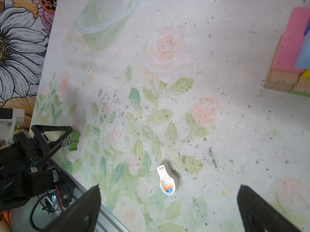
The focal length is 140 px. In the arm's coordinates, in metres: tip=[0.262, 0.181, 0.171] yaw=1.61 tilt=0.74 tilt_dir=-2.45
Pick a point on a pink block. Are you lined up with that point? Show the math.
Pink block: pixel (292, 39)
Going straight down, the gripper lands at: (214, 154)
Gap right in the picture ≈ 0.096 m
Gap up in the picture ≈ 0.130 m
Picture right, in the arm's axes = (cos(yaw), sin(yaw)) = (cos(1.61), sin(1.61)) = (-0.039, 0.999)
Picture up, in the arm's axes = (-sin(yaw), cos(yaw)) = (-0.999, -0.039)
Move = gap right * picture right + gap up * picture up = 0.096 * (-0.039, 0.999) + 0.130 * (-0.999, -0.039) = (-0.134, 0.091) m
Target = tip + move = (0.262, 0.181) + (-0.134, 0.091) = (0.128, 0.272) m
Distance to move = sqrt((-0.134)^2 + 0.091^2) = 0.162 m
Lined up (within 0.02 m)? 0.162 >= 0.02, so no
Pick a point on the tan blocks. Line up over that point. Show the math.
Tan blocks: pixel (297, 83)
Going straight down, the gripper lands at: (214, 154)
Gap right in the picture ≈ 0.102 m
Gap up in the picture ≈ 0.089 m
Picture right, in the arm's axes = (cos(yaw), sin(yaw)) = (cos(1.61), sin(1.61)) = (-0.039, 0.999)
Picture up, in the arm's axes = (-sin(yaw), cos(yaw)) = (-0.999, -0.039)
Move = gap right * picture right + gap up * picture up = 0.102 * (-0.039, 0.999) + 0.089 * (-0.999, -0.039) = (-0.093, 0.098) m
Target = tip + move = (0.262, 0.181) + (-0.093, 0.098) = (0.169, 0.279) m
Distance to move = sqrt((-0.093)^2 + 0.098^2) = 0.135 m
Lined up before the move (within 0.02 m)? 0.135 >= 0.02, so no
